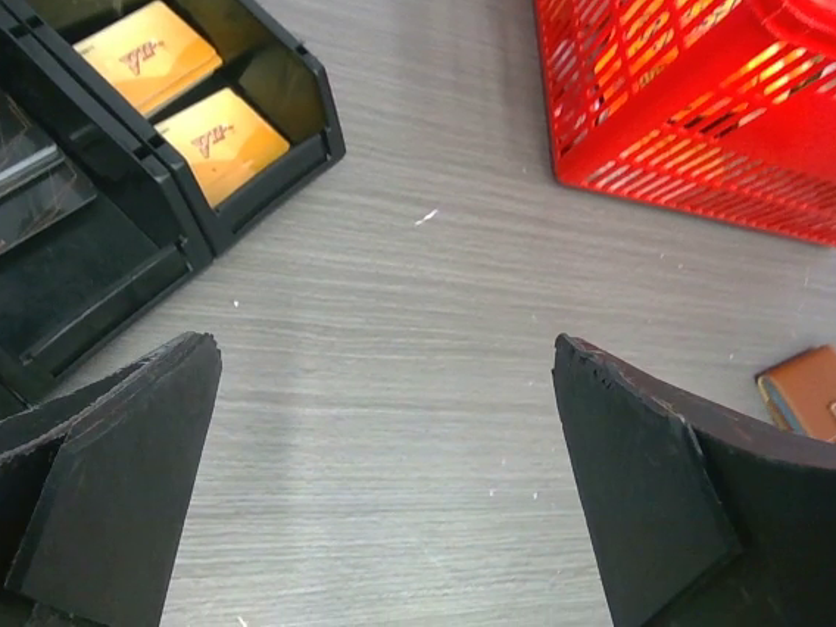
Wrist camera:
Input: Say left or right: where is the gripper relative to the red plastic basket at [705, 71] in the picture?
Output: left
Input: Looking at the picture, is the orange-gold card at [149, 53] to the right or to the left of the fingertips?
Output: left
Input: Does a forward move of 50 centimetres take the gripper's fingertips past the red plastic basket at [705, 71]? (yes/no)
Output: yes
